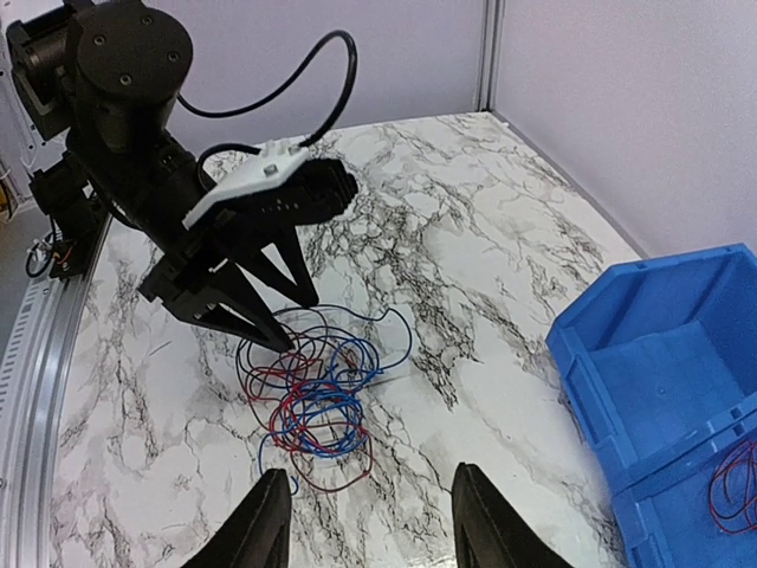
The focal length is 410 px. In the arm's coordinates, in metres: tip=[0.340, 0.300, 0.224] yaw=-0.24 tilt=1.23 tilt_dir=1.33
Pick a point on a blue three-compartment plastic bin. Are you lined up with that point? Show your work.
Blue three-compartment plastic bin: at (653, 348)
Going straight down, the gripper lands at: (374, 563)
Error right in the picture ≈ 0.293 m
Error up in the picture ≈ 0.163 m
Picture right, in the arm's axes = (cos(yaw), sin(yaw)) = (cos(-0.24), sin(-0.24)) = (0.971, -0.238)
Picture up, in the arm's axes = (-sin(yaw), cos(yaw)) = (0.238, 0.971)
Move = error right * picture right + error up * picture up = 0.293 * (0.971, -0.238) + 0.163 * (0.238, 0.971) = (0.323, 0.089) m
New position = tip + move = (0.340, 0.300) + (0.323, 0.089) = (0.663, 0.389) m
Length of the move = sqrt(0.323^2 + 0.089^2) = 0.335 m
Lined up (within 0.02 m)? 0.335 >= 0.02, so no
